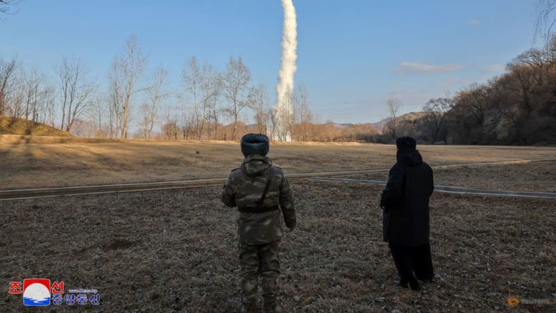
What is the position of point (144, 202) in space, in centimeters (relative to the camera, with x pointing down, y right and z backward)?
(142, -409, -955)

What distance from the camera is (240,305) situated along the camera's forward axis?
3.55m

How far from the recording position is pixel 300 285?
397 cm

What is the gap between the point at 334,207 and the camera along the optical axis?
8.70 m

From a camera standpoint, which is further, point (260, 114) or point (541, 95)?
point (541, 95)

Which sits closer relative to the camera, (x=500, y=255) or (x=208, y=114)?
(x=500, y=255)

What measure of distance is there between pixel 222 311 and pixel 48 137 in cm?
3465

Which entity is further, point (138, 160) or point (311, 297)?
point (138, 160)

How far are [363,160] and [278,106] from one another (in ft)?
123

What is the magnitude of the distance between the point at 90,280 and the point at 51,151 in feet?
72.6

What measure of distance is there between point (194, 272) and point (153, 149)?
24534 millimetres

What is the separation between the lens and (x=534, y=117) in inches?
2566

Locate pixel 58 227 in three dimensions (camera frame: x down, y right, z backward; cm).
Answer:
(157, -485, -686)

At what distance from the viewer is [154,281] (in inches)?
164

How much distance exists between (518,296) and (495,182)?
10092 mm

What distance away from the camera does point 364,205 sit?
28.5ft

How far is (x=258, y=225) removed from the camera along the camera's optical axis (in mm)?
3148

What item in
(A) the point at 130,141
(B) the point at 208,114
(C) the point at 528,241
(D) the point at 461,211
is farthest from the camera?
(B) the point at 208,114

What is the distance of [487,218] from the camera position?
22.4 ft

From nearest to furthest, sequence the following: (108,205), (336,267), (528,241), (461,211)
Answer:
(336,267) < (528,241) < (461,211) < (108,205)

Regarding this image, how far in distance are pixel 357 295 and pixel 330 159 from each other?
2067 cm

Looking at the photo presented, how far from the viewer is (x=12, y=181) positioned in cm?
1311

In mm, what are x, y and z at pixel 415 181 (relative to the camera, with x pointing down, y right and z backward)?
(290, 1605, -3633)
